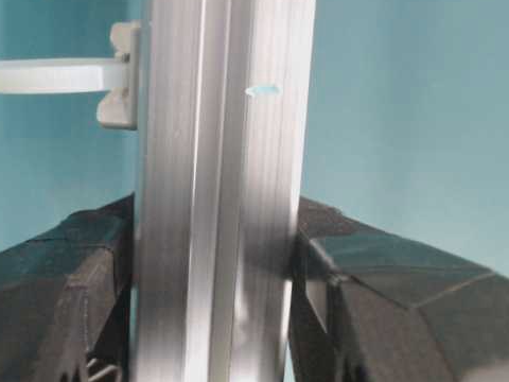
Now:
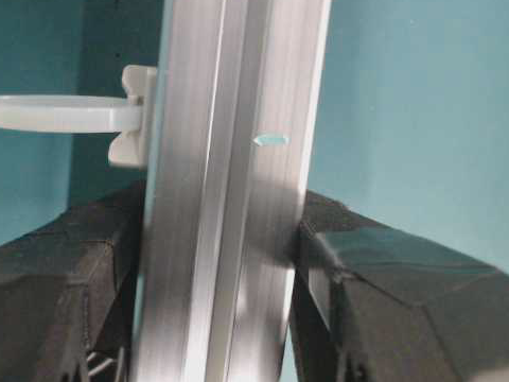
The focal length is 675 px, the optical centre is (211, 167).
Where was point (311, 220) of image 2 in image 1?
on the gripper
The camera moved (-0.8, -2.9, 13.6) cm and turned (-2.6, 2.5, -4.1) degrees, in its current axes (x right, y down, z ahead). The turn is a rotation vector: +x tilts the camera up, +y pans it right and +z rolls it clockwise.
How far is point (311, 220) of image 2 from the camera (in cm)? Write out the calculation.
Same point in image 1: it moves with the camera, so can't triangulate
Depth by eye: about 11.7 cm
